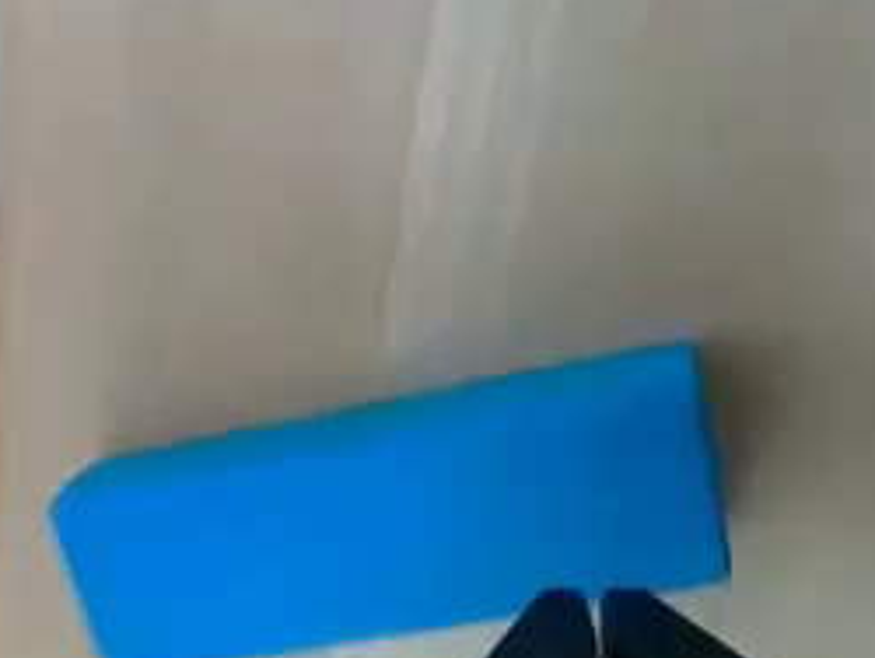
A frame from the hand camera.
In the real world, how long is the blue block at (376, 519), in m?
I'd say 0.07 metres.
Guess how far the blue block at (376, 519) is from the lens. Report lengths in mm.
122 millimetres from the camera.
